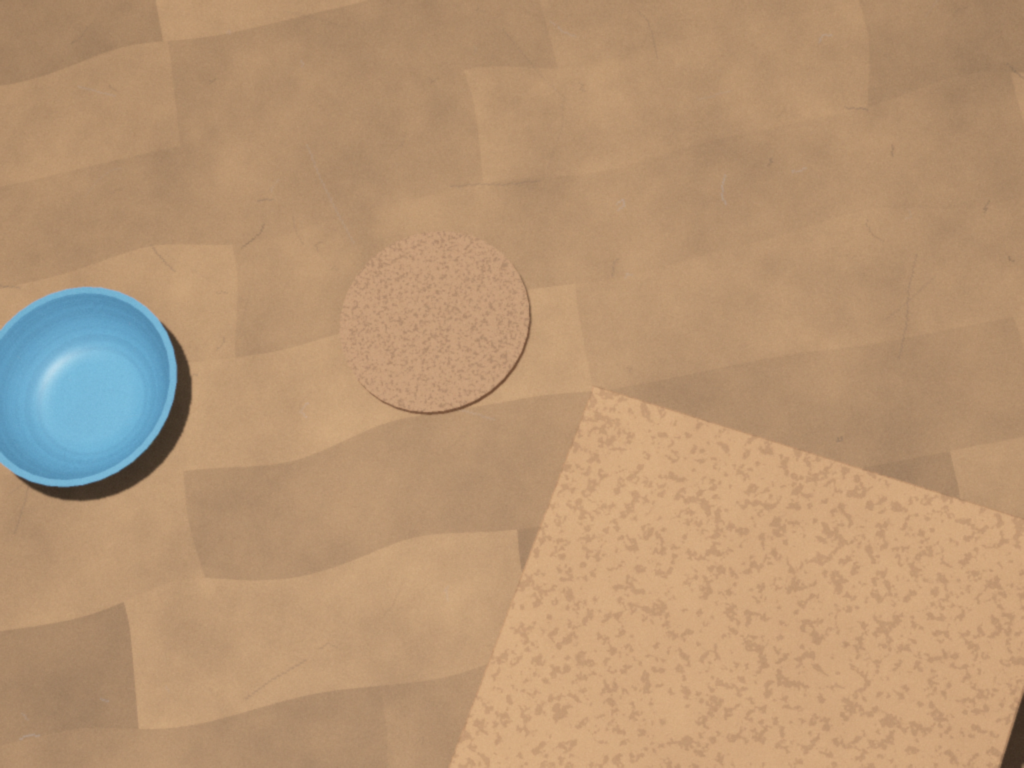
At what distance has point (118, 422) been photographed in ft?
3.080

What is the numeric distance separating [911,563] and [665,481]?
0.341 ft

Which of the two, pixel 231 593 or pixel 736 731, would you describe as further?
pixel 231 593

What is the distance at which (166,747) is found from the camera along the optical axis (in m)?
0.891

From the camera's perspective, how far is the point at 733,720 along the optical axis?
823 millimetres

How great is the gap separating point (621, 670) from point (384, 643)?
0.111 m

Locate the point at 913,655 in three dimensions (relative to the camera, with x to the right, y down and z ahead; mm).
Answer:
(156, 106, 820)

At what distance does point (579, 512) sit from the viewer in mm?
861

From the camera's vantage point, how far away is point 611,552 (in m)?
0.853

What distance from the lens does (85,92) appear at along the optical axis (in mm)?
1002

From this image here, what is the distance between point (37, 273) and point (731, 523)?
1.148 ft

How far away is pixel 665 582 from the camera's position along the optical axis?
846mm

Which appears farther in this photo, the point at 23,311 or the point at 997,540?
the point at 23,311

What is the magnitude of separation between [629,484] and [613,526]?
19 mm

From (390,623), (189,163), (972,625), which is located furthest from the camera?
(189,163)

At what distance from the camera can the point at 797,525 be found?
0.844 metres

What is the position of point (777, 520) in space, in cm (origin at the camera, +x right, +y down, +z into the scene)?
(10.7, 5.5, 84.6)
